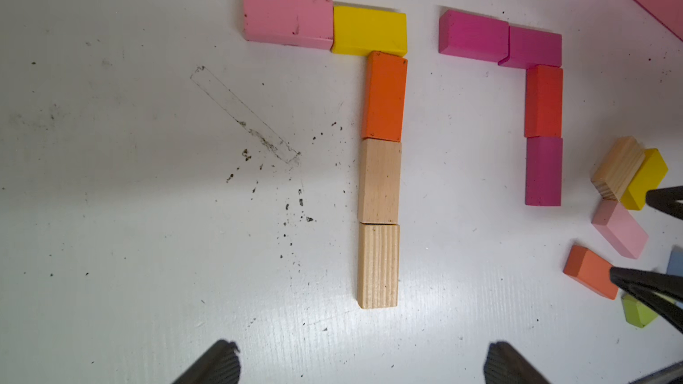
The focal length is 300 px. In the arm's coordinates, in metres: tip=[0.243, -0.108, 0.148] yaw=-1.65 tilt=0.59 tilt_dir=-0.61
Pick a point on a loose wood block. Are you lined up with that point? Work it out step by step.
Loose wood block: at (617, 166)
Going straight down, the gripper lands at: (306, 263)
Gap right in the picture ~ 0.306 m
Gap up in the picture ~ 0.075 m
Picture right, in the arm's axes = (cos(yaw), sin(yaw)) = (cos(-1.65), sin(-1.65)) = (-0.079, -0.997)
Picture up, in the arm's axes = (-sin(yaw), cos(yaw)) = (0.997, -0.079)
Move = gap right * picture right + gap up * picture up = 0.306 * (-0.079, -0.997) + 0.075 * (0.997, -0.079) = (0.051, -0.311) m
New position = tip + move = (0.243, -0.108) + (0.051, -0.311) = (0.294, -0.419) m
Length of the move = sqrt(0.051**2 + (-0.311)**2) = 0.315 m
Lined up (within 0.02 m)? 0.315 >= 0.02, so no
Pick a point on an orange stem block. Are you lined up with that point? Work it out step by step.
Orange stem block: at (384, 96)
Going straight down, the gripper lands at: (306, 263)
Gap right in the picture ~ 0.054 m
Gap up in the picture ~ 0.118 m
Picture right, in the arm's axes = (cos(yaw), sin(yaw)) = (cos(-1.65), sin(-1.65)) = (-0.079, -0.997)
Picture up, in the arm's axes = (-sin(yaw), cos(yaw)) = (0.997, -0.079)
Move = gap right * picture right + gap up * picture up = 0.054 * (-0.079, -0.997) + 0.118 * (0.997, -0.079) = (0.113, -0.063) m
New position = tip + move = (0.243, -0.108) + (0.113, -0.063) = (0.356, -0.171) m
Length of the move = sqrt(0.113**2 + (-0.063)**2) = 0.129 m
Lined up (within 0.02 m)? 0.129 >= 0.02, so no
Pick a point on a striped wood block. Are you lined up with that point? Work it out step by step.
Striped wood block: at (378, 265)
Going straight down, the gripper lands at: (306, 263)
Gap right in the picture ~ 0.052 m
Gap up in the picture ~ -0.001 m
Picture right, in the arm's axes = (cos(yaw), sin(yaw)) = (cos(-1.65), sin(-1.65)) = (-0.079, -0.997)
Picture up, in the arm's axes = (-sin(yaw), cos(yaw)) = (0.997, -0.079)
Move = gap right * picture right + gap up * picture up = 0.052 * (-0.079, -0.997) + (-0.001) * (0.997, -0.079) = (-0.005, -0.052) m
New position = tip + move = (0.243, -0.108) + (-0.005, -0.052) = (0.238, -0.160) m
Length of the move = sqrt((-0.005)**2 + (-0.052)**2) = 0.052 m
Lined up (within 0.02 m)? 0.052 >= 0.02, so no
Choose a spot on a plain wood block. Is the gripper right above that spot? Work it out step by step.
Plain wood block: at (379, 180)
Going straight down, the gripper lands at: (306, 263)
Gap right in the picture ~ 0.053 m
Gap up in the picture ~ 0.058 m
Picture right, in the arm's axes = (cos(yaw), sin(yaw)) = (cos(-1.65), sin(-1.65)) = (-0.079, -0.997)
Picture up, in the arm's axes = (-sin(yaw), cos(yaw)) = (0.997, -0.079)
Move = gap right * picture right + gap up * picture up = 0.053 * (-0.079, -0.997) + 0.058 * (0.997, -0.079) = (0.054, -0.057) m
New position = tip + move = (0.243, -0.108) + (0.054, -0.057) = (0.297, -0.165) m
Length of the move = sqrt(0.054**2 + (-0.057)**2) = 0.079 m
Lined up (within 0.02 m)? 0.079 >= 0.02, so no
